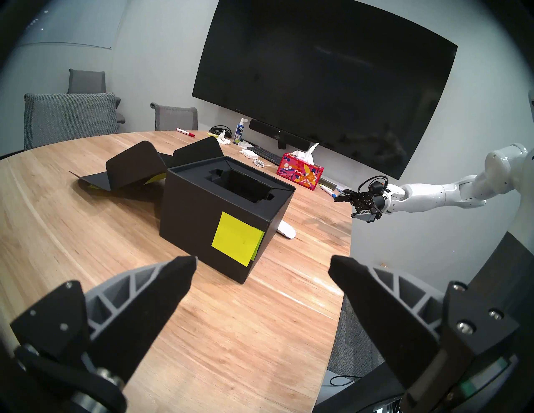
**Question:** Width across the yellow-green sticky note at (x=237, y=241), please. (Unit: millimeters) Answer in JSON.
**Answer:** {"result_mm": 81}

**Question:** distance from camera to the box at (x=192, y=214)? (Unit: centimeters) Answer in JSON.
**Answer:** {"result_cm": 36.4}

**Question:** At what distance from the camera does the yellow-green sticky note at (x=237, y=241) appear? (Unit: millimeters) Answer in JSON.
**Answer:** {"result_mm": 349}

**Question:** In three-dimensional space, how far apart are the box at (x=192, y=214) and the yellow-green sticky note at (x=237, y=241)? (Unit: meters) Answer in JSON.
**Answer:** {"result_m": 0.098}

